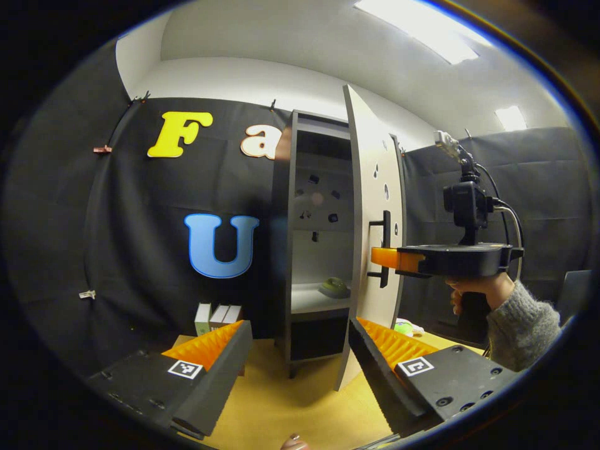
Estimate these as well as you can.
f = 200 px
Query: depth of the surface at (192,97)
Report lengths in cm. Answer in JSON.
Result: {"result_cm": 77.9}
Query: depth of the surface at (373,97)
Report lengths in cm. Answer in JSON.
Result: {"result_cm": 139.7}
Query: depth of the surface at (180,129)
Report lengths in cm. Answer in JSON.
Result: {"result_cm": 75.7}
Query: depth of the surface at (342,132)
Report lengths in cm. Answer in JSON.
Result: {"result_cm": 59.9}
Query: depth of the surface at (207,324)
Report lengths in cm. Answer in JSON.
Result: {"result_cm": 44.4}
